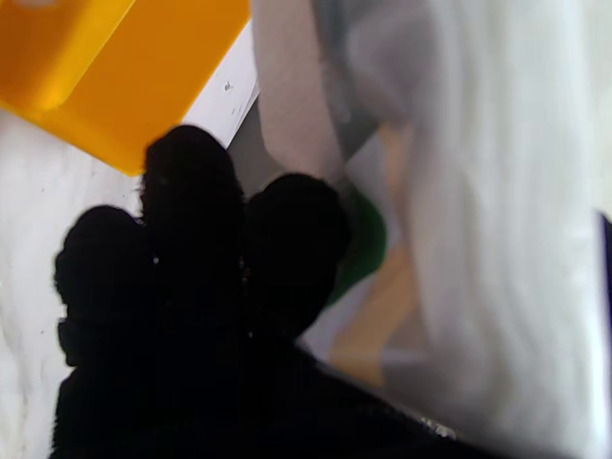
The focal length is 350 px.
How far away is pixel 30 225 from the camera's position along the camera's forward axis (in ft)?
0.675

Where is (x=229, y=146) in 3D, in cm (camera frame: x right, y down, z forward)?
(-11.4, -12.2, 50.4)

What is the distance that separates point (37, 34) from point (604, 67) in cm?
60.1

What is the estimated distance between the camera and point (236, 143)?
0.502 meters

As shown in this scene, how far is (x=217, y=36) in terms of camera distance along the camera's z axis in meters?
0.189

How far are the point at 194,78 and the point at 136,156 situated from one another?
2.11 inches

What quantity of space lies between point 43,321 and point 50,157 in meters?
0.176

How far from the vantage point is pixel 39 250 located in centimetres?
22.9

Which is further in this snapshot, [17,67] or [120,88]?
[120,88]

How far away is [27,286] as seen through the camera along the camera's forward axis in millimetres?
237

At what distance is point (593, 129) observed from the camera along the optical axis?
46.9 centimetres

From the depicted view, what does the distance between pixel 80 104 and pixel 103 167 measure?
7.6cm

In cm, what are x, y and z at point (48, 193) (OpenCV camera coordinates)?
(-16.2, -2.3, 20.5)

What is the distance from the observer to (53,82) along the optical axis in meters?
0.164

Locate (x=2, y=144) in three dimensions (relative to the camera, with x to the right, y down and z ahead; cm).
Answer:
(-14.9, -4.2, 15.7)

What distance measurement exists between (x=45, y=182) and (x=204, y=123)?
0.677ft

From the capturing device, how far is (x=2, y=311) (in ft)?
0.742

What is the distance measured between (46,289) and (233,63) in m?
0.274

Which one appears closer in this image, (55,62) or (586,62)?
(55,62)

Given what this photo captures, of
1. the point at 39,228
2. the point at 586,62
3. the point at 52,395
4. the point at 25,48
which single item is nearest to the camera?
the point at 25,48

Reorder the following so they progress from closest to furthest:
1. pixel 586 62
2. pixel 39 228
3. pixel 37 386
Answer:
pixel 39 228
pixel 37 386
pixel 586 62

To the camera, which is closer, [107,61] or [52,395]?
[107,61]

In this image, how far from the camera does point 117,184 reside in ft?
0.908
